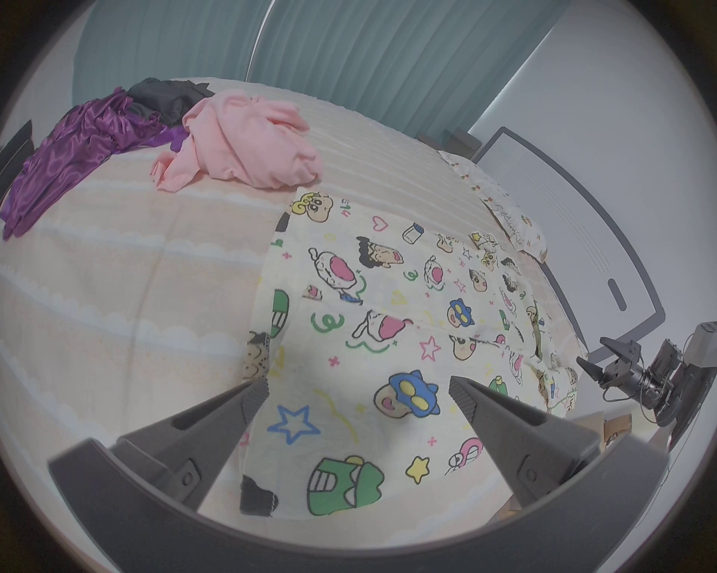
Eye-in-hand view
(1) Compute the depth of the point at (492,153) in camera coordinates. Answer in mm. Just the number.
Solution: 1006
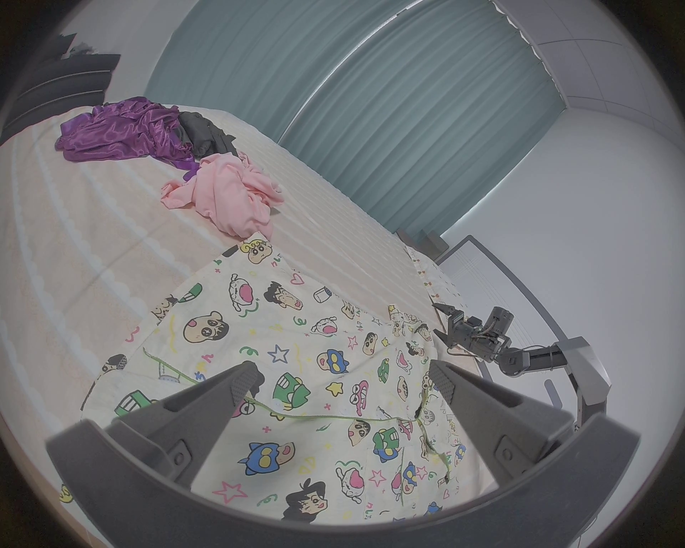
(2) Compute the depth of the point at (377,227) in camera coordinates. Answer in mm. Just the number.
Solution: 1169
